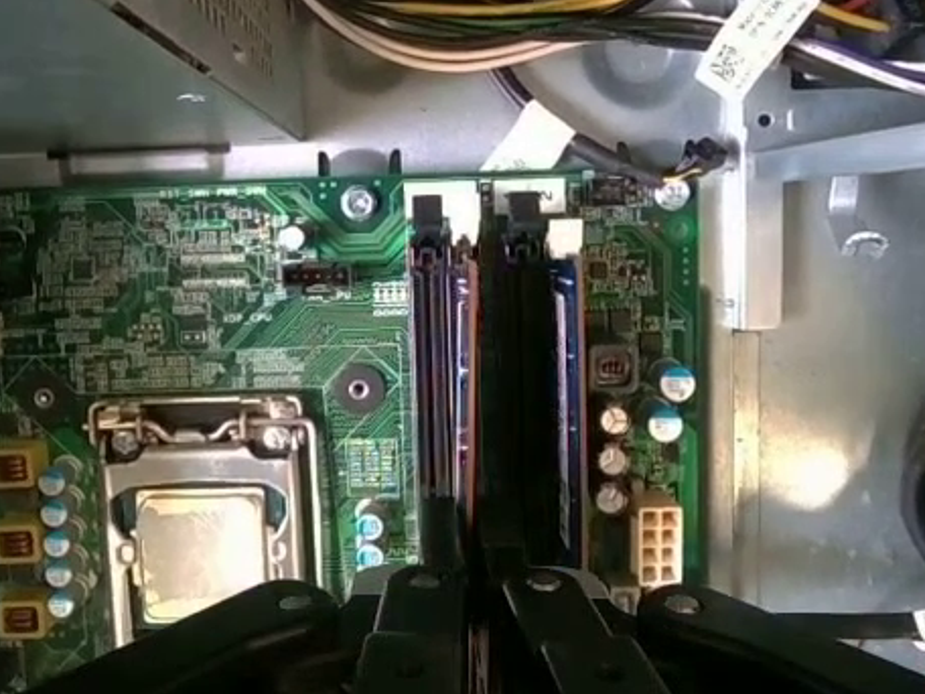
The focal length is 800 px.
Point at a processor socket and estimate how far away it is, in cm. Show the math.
Location: (207, 475)
Edge pixels: (106, 524), (318, 499)
Size in the image = √((318 - 106)² + (524 - 499)²) = 213 px
Physical size ≈ 5.0 cm
Distance = focal length · physical size / size in the image = 800 · 5.0 / 213 = 18.8 cm
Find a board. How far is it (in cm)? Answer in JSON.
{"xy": [167, 291], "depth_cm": 18.7}
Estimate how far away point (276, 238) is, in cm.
18.7
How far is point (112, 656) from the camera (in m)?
0.09
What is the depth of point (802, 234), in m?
0.20
